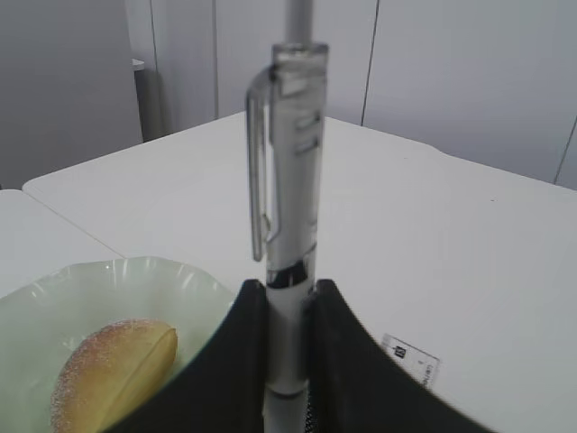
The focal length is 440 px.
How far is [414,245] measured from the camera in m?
0.585

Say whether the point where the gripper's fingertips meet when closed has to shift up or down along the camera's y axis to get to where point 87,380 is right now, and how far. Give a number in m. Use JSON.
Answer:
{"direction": "down", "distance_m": 0.096}

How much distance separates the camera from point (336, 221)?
634 millimetres

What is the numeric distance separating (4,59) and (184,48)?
0.505 m

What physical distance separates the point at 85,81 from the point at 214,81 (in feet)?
1.228

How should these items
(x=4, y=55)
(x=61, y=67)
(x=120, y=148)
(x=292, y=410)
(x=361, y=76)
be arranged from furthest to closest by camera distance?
(x=120, y=148), (x=61, y=67), (x=4, y=55), (x=361, y=76), (x=292, y=410)

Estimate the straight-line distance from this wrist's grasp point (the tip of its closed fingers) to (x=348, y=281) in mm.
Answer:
405

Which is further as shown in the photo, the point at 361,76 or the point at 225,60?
the point at 225,60

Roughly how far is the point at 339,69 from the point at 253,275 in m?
0.695

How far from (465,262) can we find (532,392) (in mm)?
191

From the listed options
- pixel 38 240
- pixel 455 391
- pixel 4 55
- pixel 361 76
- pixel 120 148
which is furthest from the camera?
pixel 120 148

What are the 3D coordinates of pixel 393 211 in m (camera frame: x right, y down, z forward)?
(0.154, 0.019, 0.663)

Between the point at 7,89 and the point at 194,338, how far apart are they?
1085mm

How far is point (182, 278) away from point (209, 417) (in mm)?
383

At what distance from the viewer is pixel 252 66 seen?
1233 mm

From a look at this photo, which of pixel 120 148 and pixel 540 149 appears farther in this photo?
pixel 120 148

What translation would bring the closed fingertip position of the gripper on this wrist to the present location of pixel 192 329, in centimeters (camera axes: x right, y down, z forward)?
(-8.9, 9.5, 28.9)

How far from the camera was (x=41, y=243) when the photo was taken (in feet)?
1.827

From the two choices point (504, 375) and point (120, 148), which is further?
point (120, 148)

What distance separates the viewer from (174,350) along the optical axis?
1.203ft

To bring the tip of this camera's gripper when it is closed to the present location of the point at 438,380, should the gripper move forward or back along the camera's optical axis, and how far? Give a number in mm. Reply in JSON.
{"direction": "forward", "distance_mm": 276}

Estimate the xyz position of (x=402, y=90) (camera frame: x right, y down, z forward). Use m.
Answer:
(0.251, -0.243, 0.996)

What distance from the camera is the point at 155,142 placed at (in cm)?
87.3

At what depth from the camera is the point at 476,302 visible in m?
0.490

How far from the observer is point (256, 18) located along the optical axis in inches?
45.81

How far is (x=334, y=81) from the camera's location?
1083mm

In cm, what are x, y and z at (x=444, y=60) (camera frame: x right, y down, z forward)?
(31.4, -28.3, 91.4)
